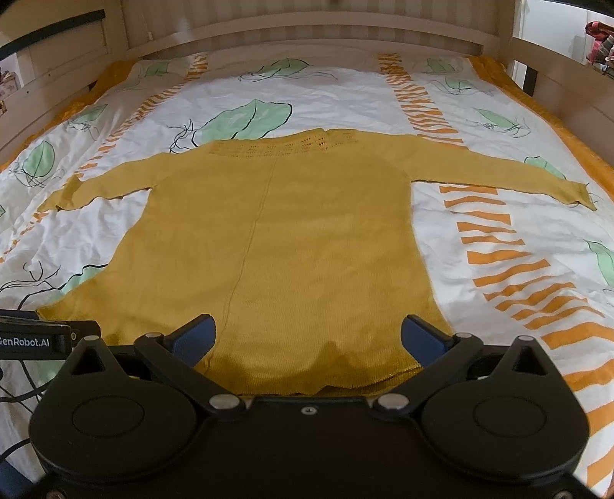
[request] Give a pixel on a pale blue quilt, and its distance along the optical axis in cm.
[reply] I can't see the pale blue quilt here.
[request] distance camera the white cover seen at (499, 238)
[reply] 29 centimeters
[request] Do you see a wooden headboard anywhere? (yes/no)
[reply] Yes
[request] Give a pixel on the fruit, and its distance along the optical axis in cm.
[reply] I don't see the fruit anywhere in the frame.
